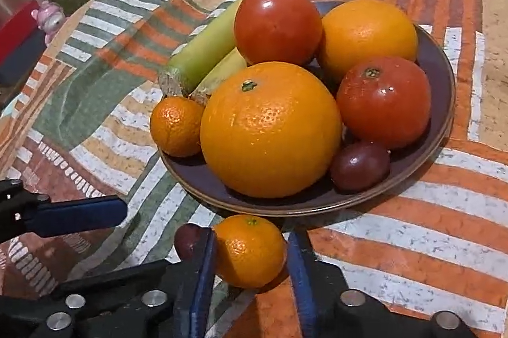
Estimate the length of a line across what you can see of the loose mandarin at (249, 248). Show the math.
Actual size ≈ 3.2 cm
Opposite edges: (249, 215), (249, 289)
Size in the image = 289 - 215 = 74 px
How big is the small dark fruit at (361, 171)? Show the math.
Actual size ≈ 2.1 cm
Opposite edges: (353, 142), (367, 189)
Size in the image = √((367 - 353)² + (189 - 142)²) = 49 px
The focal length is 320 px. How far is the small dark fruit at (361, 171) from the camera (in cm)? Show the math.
Distance from the camera = focal length × actual size / size in the image = 320 × 2.1 / 49 = 13.7 cm
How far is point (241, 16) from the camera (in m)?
0.157
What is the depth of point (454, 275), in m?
0.111
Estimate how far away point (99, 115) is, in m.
0.261
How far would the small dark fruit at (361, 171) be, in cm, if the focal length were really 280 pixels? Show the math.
Distance from the camera = focal length × actual size / size in the image = 280 × 2.1 / 49 = 12.0 cm
